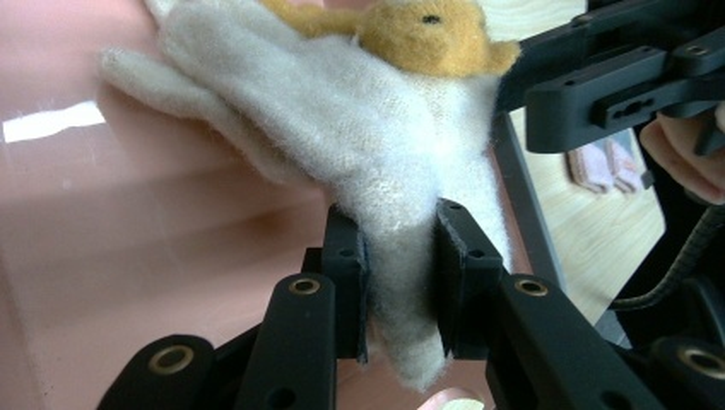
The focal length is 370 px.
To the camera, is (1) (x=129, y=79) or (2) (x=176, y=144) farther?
(2) (x=176, y=144)

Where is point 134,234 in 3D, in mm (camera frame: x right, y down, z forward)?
(-94, 12, 152)

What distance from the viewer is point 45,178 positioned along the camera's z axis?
13.8cm

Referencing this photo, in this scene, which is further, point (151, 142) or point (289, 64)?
point (151, 142)

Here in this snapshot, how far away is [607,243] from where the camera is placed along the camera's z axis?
0.425 m

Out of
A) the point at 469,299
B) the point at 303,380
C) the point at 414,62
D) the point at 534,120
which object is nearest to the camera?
the point at 303,380

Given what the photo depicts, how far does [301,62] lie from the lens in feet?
0.348

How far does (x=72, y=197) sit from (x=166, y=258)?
0.041 metres

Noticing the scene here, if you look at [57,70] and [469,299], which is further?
[57,70]

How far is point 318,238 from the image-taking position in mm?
204

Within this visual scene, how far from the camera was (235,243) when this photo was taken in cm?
17.6

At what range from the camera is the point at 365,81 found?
99mm

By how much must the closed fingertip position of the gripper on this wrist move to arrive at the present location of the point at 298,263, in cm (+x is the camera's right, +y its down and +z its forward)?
(-4.3, 2.3, 8.0)

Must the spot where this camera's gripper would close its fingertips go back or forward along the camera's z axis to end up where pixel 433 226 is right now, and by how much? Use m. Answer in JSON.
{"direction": "back", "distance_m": 0.021}

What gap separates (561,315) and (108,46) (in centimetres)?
19.3

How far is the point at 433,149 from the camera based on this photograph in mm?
104

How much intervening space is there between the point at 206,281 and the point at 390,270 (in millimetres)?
109

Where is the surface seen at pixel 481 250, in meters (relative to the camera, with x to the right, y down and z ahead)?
(0.024, 0.009, 0.076)

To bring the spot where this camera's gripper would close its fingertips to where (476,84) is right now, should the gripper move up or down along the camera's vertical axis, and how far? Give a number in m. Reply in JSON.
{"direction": "up", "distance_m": 0.044}

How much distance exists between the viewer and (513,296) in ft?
0.221

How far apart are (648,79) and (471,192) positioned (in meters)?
0.065

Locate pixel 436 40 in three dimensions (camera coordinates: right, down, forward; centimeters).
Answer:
(1.9, -4.2, 9.4)

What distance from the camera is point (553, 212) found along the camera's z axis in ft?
1.198

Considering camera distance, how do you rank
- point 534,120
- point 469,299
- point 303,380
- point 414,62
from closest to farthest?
point 303,380 → point 469,299 → point 414,62 → point 534,120

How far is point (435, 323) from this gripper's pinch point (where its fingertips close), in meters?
0.031

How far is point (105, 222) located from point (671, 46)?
0.769 feet

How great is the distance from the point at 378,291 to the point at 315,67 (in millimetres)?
64
